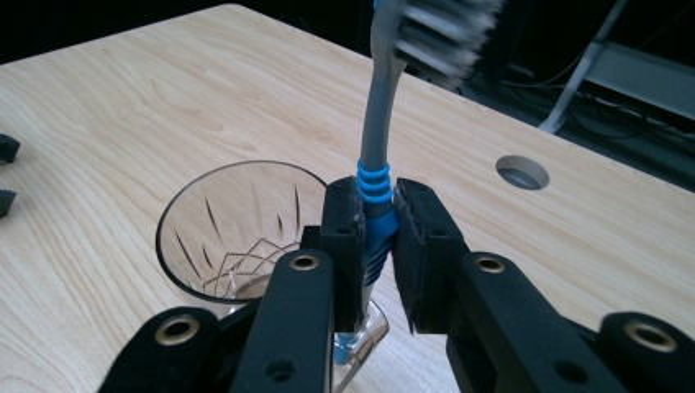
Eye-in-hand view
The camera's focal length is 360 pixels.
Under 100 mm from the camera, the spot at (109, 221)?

No.

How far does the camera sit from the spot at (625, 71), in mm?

Around 1291 mm.

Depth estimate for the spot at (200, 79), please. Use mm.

Around 430 mm.

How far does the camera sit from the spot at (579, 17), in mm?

Around 1586 mm.

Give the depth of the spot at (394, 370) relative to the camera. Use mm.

Around 208 mm.

